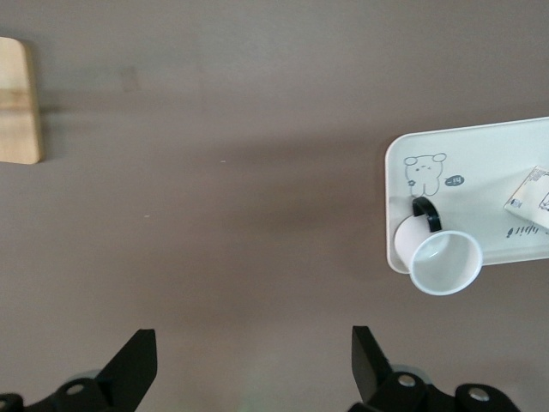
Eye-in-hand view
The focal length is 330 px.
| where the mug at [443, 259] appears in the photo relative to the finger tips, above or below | above |
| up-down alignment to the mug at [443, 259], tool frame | 44 mm down |
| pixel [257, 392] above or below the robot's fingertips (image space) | below |
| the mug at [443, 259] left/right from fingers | 263 mm right |
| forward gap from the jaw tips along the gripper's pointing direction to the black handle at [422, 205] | 282 mm |
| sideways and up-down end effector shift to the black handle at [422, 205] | 203 mm right; 43 mm up |
